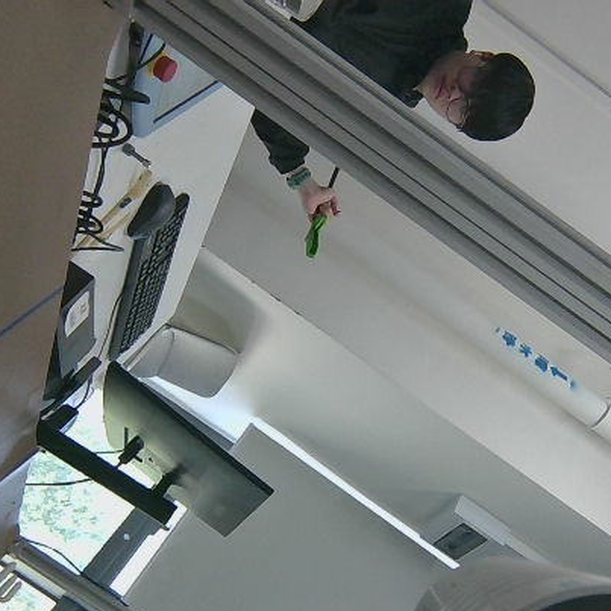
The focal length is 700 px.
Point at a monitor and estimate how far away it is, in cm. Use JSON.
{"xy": [176, 451], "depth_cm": 115.5}
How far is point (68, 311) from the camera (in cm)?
97.6
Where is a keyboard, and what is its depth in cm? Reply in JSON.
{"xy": [152, 250], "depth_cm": 130.3}
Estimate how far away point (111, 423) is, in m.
1.281
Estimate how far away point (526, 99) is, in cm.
157.8
